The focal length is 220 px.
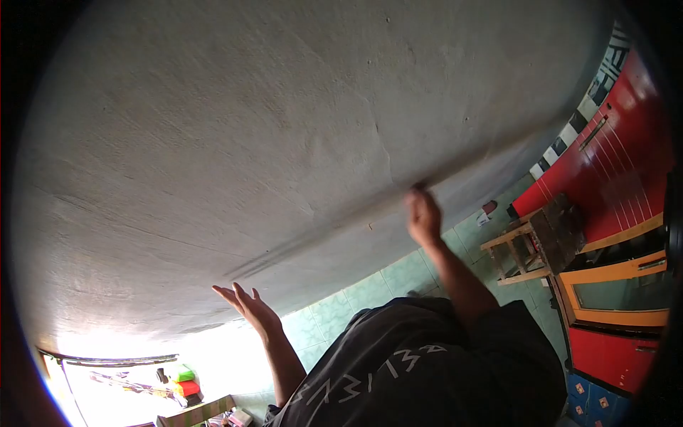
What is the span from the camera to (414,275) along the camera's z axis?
53.79 inches

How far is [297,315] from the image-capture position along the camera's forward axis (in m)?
1.532

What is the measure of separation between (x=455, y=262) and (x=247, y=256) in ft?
1.405

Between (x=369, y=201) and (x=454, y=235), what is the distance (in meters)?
1.148

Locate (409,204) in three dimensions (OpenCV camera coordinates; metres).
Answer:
(0.141, -0.038, 0.475)

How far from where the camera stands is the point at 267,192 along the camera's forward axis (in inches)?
10.39

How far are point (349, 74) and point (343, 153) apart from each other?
0.115 meters

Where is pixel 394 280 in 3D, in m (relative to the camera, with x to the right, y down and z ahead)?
(0.327, 0.392, 1.413)

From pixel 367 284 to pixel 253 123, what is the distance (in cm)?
140.9

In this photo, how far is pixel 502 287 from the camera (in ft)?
3.683

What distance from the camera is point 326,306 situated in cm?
148.4

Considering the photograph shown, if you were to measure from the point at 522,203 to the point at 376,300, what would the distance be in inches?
44.82

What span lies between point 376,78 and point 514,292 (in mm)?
1529

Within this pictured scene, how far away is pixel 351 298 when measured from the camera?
1.442m

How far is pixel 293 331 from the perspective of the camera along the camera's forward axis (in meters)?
1.534

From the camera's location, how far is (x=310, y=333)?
1.459 meters

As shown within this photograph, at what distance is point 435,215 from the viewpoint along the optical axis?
461mm

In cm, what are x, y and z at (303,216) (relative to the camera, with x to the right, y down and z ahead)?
(-7.1, -0.9, 36.4)
